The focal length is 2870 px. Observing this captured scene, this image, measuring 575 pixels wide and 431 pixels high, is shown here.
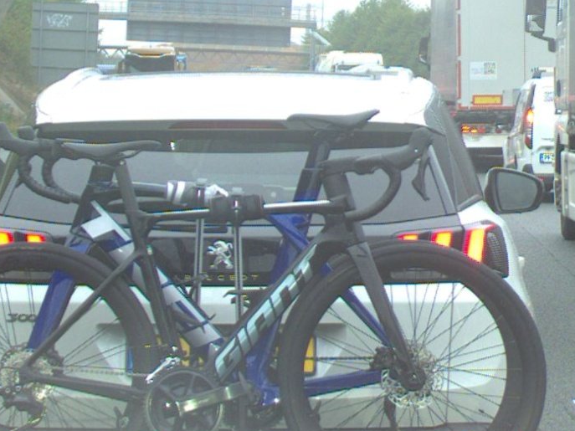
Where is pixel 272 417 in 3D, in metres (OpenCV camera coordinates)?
(-0.04, 0.50, 7.20)

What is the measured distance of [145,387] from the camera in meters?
7.70

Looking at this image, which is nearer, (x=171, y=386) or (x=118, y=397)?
(x=171, y=386)

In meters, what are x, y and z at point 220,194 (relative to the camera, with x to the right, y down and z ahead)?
(-0.17, -0.05, 7.40)

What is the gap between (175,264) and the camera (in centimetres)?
730

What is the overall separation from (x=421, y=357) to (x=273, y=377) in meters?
0.38

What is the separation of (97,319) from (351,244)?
986mm

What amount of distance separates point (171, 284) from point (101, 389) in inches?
19.3

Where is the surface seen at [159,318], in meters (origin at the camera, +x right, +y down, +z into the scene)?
(-0.34, 0.27, 7.71)

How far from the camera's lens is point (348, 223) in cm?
723

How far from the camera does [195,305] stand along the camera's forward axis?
7.33m

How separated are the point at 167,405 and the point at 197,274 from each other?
0.36 metres

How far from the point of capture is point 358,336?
736cm

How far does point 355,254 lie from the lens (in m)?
7.19

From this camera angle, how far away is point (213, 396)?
7.18 meters

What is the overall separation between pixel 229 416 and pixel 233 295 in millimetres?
316

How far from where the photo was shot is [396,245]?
7224mm

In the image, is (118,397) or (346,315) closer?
(346,315)

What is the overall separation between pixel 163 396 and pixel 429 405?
26.3 inches

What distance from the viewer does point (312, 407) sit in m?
7.23
